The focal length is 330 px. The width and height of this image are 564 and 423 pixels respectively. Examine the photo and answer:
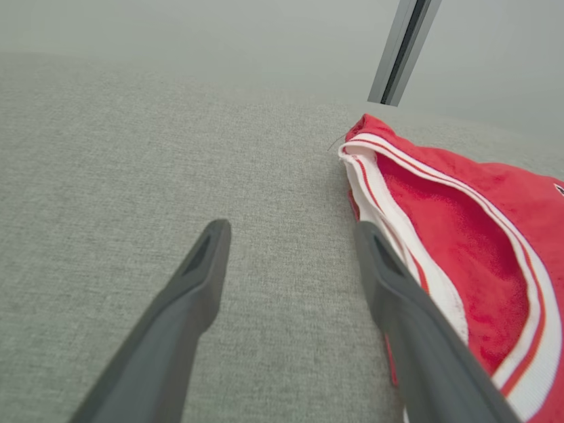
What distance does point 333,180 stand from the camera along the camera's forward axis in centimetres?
23.3

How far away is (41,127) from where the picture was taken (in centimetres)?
24.2

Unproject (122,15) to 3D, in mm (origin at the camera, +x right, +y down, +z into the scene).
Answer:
(-278, -342, 586)

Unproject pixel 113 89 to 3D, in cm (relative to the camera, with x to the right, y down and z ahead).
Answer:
(-15.2, -11.1, 30.7)

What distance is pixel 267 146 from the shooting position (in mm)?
257

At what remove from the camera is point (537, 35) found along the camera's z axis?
0.58 m

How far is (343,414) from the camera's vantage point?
0.13m

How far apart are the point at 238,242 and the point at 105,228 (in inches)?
2.69

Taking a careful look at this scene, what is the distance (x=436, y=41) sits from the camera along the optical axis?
23.87 inches

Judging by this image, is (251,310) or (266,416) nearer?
(266,416)

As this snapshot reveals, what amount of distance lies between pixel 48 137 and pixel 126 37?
1.565ft

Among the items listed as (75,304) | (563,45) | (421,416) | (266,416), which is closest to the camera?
(421,416)

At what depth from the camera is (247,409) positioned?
124mm

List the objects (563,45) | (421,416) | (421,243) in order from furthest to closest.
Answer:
(563,45)
(421,243)
(421,416)

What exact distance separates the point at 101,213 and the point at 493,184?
0.23 m

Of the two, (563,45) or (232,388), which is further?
(563,45)

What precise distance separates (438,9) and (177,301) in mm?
700

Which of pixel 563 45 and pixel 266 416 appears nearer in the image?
pixel 266 416

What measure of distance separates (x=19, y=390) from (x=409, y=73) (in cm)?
73.0

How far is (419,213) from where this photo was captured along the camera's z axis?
0.599 ft

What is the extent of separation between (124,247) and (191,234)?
0.106ft

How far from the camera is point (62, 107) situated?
0.27 metres

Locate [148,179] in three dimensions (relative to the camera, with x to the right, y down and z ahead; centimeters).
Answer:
(-8.1, -1.9, 20.8)
